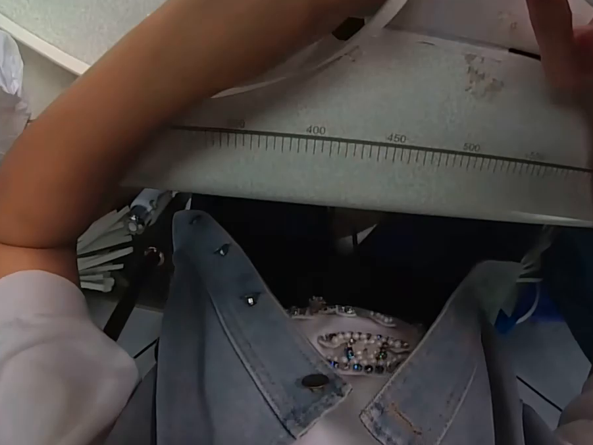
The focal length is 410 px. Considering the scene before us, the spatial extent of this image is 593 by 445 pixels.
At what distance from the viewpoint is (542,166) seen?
0.781 ft

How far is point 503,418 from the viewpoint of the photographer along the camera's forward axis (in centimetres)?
22.2

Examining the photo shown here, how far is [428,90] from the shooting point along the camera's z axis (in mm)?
222

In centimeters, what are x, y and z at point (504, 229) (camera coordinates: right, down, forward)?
(26.2, 1.2, 46.7)

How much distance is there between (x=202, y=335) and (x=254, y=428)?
99 mm

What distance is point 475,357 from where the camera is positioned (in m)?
0.256

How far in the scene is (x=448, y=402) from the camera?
215mm

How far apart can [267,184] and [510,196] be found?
16.8 centimetres

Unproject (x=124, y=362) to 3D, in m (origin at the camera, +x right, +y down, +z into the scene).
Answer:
(-0.115, 0.090, 0.234)

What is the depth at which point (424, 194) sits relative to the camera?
25.8cm

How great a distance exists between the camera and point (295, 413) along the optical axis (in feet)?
0.723

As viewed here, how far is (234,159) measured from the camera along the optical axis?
258 millimetres

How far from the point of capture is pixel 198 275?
0.365 metres

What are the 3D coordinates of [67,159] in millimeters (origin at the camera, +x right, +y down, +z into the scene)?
(-133, -32, 203)
